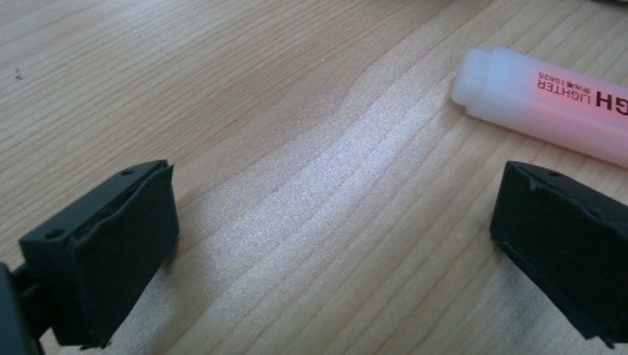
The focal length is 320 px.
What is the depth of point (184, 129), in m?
0.109
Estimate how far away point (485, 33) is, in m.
0.128
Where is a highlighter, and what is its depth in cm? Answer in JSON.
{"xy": [548, 104], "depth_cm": 9.9}
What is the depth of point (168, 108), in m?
0.112
